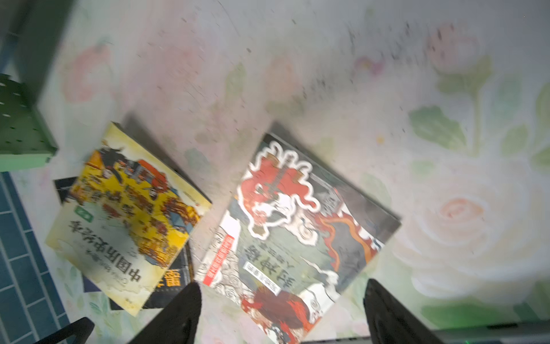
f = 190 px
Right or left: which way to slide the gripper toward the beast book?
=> right
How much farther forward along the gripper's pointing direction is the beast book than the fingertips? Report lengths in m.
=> 0.129
